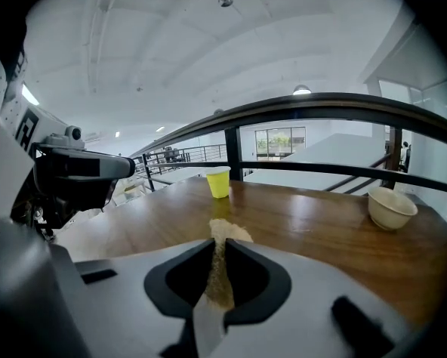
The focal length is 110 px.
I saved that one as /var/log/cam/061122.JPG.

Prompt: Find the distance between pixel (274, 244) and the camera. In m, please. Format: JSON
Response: {"value_m": 0.14}

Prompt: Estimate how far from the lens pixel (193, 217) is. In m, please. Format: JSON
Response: {"value_m": 0.24}

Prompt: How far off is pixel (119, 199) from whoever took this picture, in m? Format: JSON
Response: {"value_m": 0.87}

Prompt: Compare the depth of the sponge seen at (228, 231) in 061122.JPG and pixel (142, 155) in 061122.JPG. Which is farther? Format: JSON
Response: {"value": "pixel (142, 155) in 061122.JPG"}

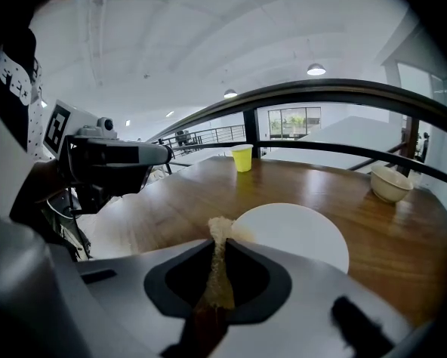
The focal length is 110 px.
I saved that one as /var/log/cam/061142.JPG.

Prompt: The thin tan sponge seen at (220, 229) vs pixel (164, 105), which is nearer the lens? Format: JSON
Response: {"value": "thin tan sponge seen at (220, 229)"}

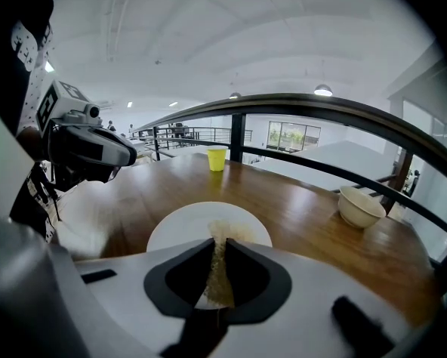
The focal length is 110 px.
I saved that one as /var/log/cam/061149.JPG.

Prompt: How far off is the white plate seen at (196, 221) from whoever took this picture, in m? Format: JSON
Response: {"value_m": 0.16}

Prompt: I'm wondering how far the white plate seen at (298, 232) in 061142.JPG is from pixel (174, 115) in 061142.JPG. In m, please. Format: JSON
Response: {"value_m": 5.37}

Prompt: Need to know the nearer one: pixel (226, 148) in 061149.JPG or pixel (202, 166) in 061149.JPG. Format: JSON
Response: {"value": "pixel (226, 148) in 061149.JPG"}

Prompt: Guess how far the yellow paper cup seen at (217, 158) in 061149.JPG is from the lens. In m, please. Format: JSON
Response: {"value_m": 0.36}

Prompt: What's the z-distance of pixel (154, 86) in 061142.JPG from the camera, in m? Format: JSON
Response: {"value_m": 3.01}

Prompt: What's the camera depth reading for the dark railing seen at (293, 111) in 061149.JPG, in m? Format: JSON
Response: {"value_m": 0.34}

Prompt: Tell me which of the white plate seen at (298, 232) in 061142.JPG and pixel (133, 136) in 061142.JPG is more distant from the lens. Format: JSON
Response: {"value": "pixel (133, 136) in 061142.JPG"}

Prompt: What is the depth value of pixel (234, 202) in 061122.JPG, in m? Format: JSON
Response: {"value_m": 0.28}

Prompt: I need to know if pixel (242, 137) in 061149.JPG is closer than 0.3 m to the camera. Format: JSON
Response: {"value": false}

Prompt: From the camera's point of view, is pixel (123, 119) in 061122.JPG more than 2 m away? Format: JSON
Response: {"value": true}

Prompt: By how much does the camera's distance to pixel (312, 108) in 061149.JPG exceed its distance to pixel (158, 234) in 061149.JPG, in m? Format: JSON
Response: {"value_m": 0.16}

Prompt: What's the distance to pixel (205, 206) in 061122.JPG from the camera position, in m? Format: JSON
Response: {"value_m": 0.28}

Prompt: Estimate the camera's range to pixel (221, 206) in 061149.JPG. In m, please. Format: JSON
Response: {"value_m": 0.19}

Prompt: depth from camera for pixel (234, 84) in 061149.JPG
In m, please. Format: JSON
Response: {"value_m": 4.22}

